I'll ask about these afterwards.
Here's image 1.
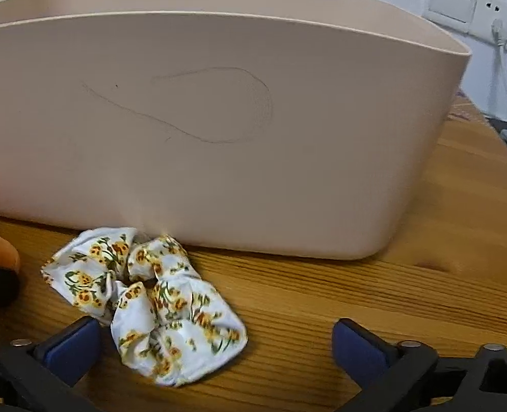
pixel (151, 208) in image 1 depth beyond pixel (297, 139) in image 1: 28 mm
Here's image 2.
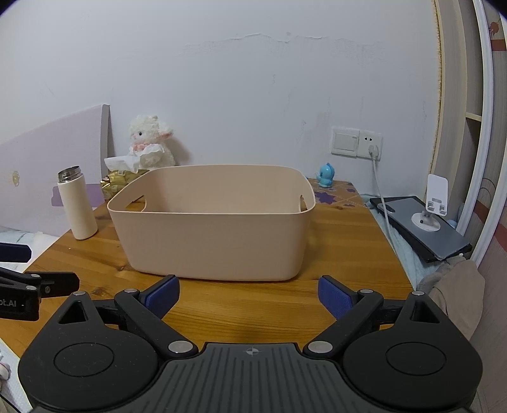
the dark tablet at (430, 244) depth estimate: 473 mm
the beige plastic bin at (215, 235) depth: 279 mm
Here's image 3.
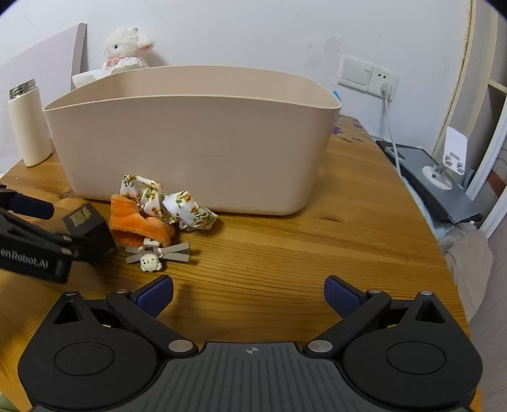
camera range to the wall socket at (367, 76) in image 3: 498 mm
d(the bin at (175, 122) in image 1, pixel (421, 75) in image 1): 90 mm
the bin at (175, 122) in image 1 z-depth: 134 mm
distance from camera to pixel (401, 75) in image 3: 472 mm
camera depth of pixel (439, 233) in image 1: 223 mm
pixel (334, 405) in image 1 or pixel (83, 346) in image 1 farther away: pixel (334, 405) in image 1
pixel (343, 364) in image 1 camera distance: 120 mm
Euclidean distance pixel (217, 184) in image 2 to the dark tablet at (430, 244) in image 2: 534 mm
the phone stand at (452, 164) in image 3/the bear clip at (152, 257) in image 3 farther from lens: the phone stand
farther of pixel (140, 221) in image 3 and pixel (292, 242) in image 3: pixel (292, 242) in image 3
